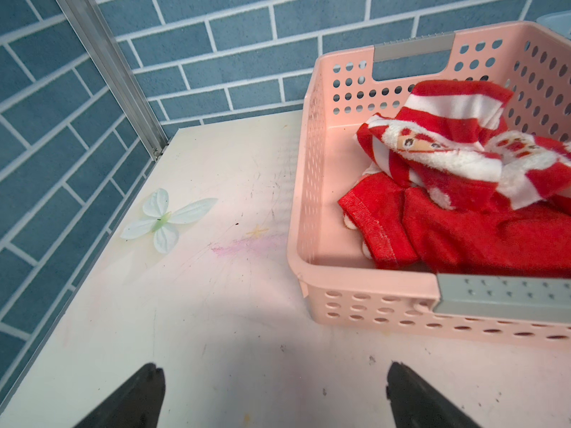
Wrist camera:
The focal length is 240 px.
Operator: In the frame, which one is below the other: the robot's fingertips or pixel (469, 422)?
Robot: pixel (469, 422)
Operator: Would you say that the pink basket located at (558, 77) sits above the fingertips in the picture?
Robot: yes
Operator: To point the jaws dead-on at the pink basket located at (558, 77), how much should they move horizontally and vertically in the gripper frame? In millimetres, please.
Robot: 241 mm right, then 103 mm up
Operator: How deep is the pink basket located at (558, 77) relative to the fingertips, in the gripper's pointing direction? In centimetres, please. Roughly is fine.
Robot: 17 cm
